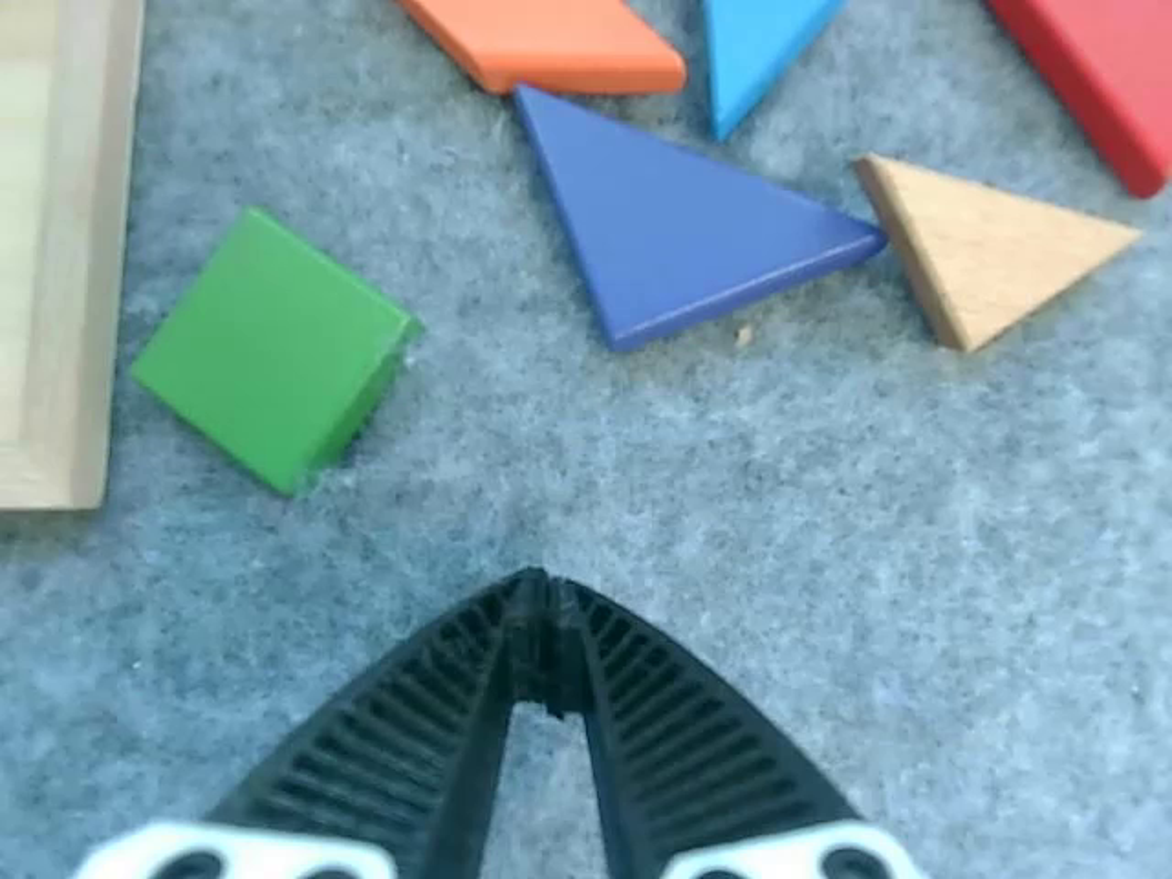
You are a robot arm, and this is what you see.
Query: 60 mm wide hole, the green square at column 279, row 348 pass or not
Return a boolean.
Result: true
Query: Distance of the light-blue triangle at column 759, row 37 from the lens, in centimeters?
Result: 13.7
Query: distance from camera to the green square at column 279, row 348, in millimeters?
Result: 133
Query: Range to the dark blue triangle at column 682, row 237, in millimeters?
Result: 132
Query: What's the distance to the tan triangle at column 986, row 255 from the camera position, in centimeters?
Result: 12.5
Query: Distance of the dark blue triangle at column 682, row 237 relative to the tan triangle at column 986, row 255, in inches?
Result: 1.8
